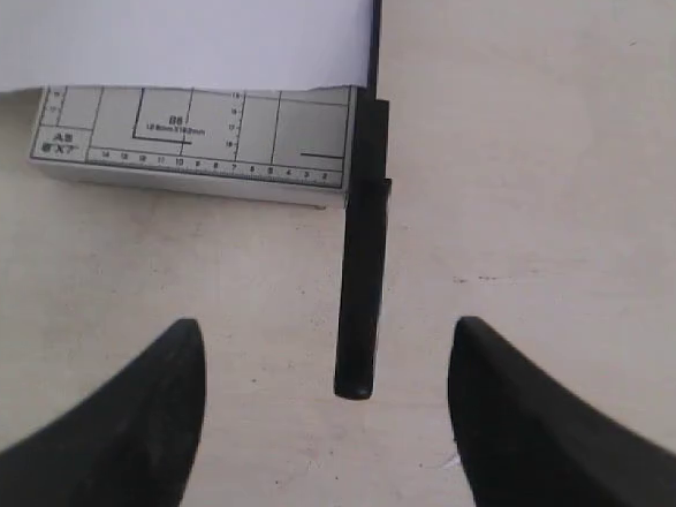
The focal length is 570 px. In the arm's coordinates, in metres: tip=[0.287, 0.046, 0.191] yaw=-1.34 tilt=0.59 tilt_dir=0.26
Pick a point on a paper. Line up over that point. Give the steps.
Paper: pixel (259, 22)
Where the gripper would land: (327, 348)
Gap right in the image: about -0.044 m
Gap up in the image: about 0.187 m
Image right, in the arm's axes = (cos(yaw), sin(yaw)) = (cos(-1.34), sin(-1.34)) = (0.229, -0.973)
Image up, in the arm's axes = (-sin(yaw), cos(yaw)) = (0.973, 0.229)
Move = gap right * image right + gap up * image up = -0.044 * (0.229, -0.973) + 0.187 * (0.973, 0.229) = (0.172, 0.086) m
Goal = tip + move = (0.287, 0.046) + (0.172, 0.086) = (0.459, 0.132) m
Length of the move = sqrt(0.172^2 + 0.086^2) = 0.192 m
Lined up already (within 0.02 m)? 0.192 >= 0.02, so no
